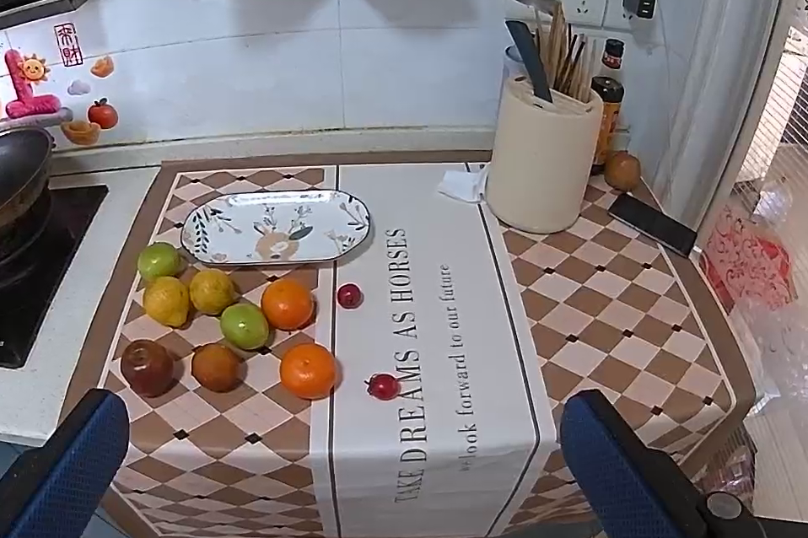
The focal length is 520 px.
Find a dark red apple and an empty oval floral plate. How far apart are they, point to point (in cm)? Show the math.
Dark red apple: pixel (148, 367), depth ~ 54.7 cm
Empty oval floral plate: pixel (276, 228), depth ~ 77.7 cm
Offset across the image ~ 20.1 cm
Depth offset = 77.7 - 54.7 = 23.0 cm
Straight-line distance = sqrt(offset across the image**2 + depth offset**2) = sqrt(20.1**2 + 23.0**2) = 30.5 cm
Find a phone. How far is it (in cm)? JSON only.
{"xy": [651, 223], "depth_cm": 74.5}
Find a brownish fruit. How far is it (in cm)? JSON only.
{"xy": [217, 367], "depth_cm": 55.4}
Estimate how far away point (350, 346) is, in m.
0.62
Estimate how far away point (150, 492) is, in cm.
57.5
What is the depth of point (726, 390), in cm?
51.7
